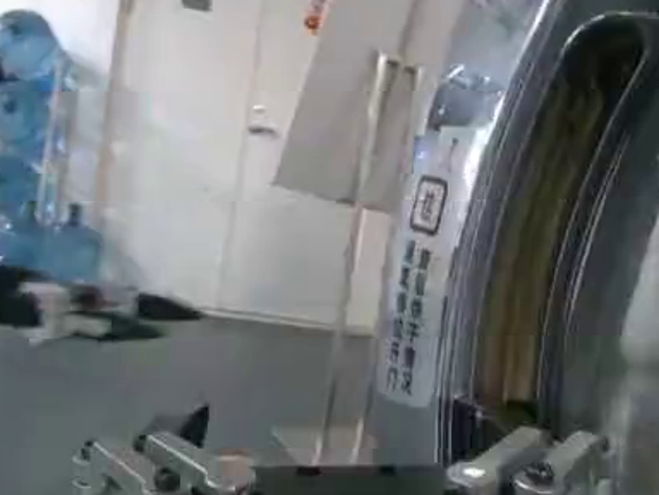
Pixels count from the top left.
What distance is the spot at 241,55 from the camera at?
It's 3.432 m away.
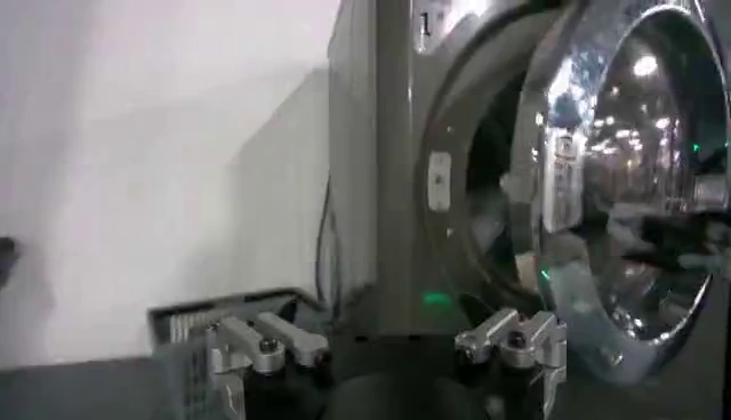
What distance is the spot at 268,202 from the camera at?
It's 1.254 m away.
